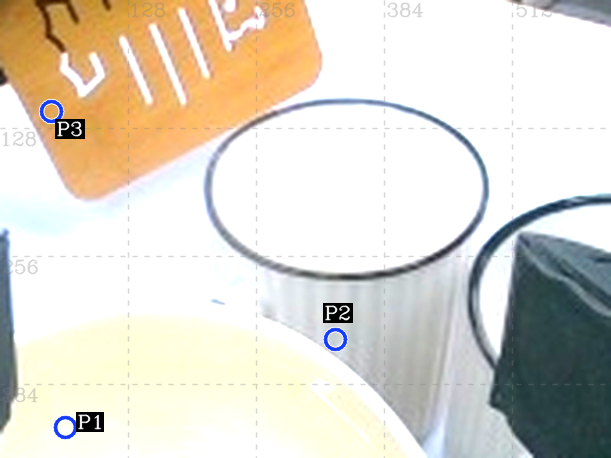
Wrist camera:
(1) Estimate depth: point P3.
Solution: 32.9cm.
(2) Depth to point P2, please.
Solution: 22.3cm.
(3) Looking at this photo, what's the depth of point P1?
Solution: 17.1cm.
